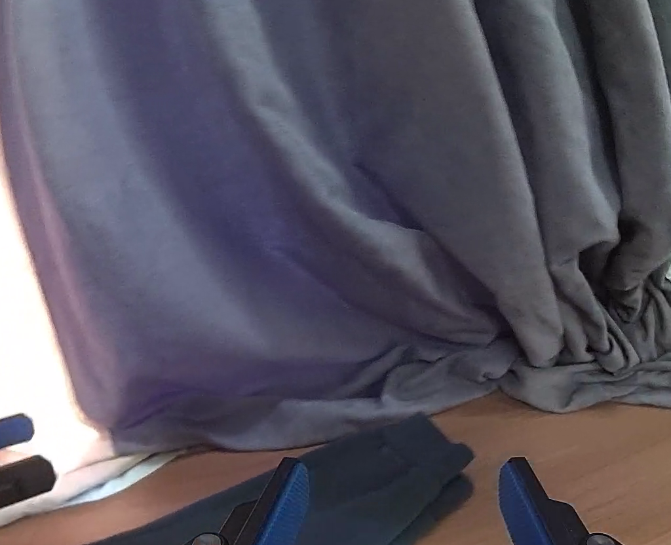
The point at <217, 63> appears at a camera distance of 0.28 m.
The point at <608, 307> appears at a camera distance of 0.33 m.
The point at <271, 519> appears at a camera distance of 0.08 m.
The point at <383, 314> appears at a camera distance of 0.42 m.
